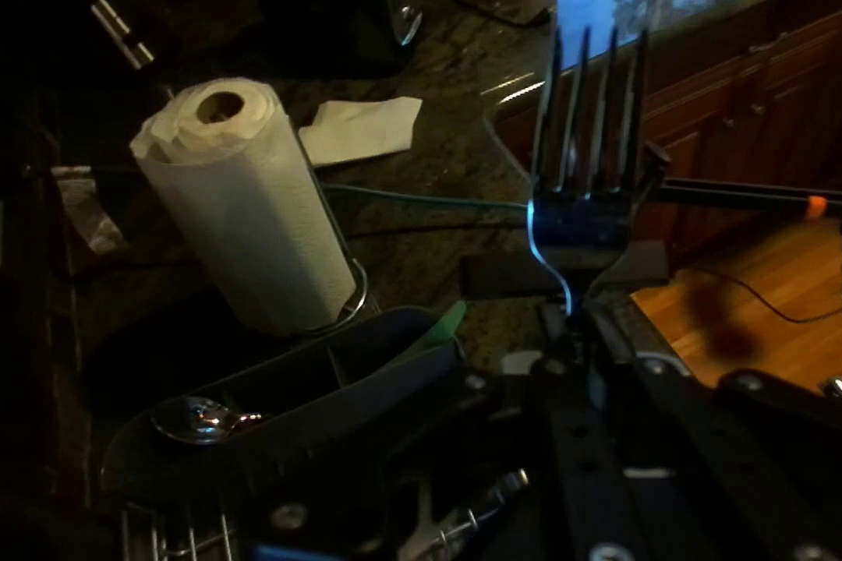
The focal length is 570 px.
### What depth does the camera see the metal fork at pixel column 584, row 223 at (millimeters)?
151

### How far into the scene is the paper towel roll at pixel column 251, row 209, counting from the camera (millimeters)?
514

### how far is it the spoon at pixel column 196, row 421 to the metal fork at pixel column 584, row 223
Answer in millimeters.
413

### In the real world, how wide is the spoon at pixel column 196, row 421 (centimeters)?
3.7

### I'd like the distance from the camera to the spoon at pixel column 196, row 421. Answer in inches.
18.0

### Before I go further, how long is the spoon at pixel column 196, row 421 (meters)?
0.075

